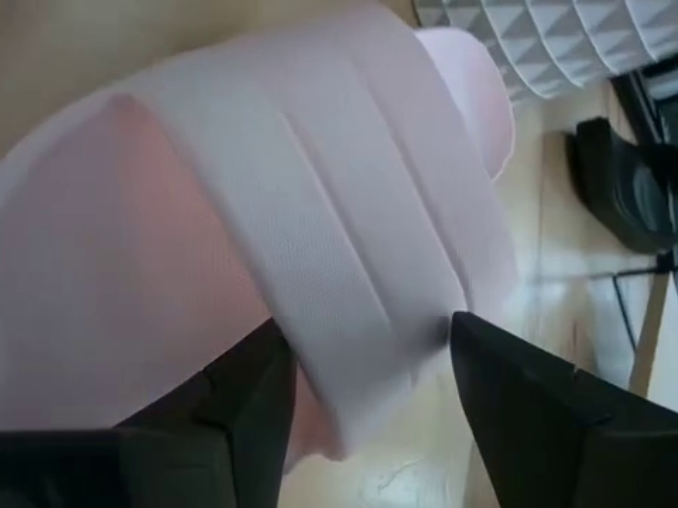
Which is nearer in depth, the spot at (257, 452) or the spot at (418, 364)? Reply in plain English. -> Weighing the spot at (257, 452) against the spot at (418, 364) for camera distance, the nearer is the spot at (257, 452).
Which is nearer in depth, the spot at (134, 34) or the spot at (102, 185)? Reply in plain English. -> Weighing the spot at (134, 34) against the spot at (102, 185) for camera distance, the nearer is the spot at (102, 185).
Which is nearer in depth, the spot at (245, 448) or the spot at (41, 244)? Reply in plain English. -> Weighing the spot at (245, 448) against the spot at (41, 244) for camera distance, the nearer is the spot at (245, 448).
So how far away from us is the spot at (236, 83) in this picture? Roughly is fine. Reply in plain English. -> The spot at (236, 83) sits 9 cm from the camera.
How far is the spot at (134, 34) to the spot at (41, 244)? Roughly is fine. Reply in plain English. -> The actual distance between the spot at (134, 34) and the spot at (41, 244) is close to 7 cm.
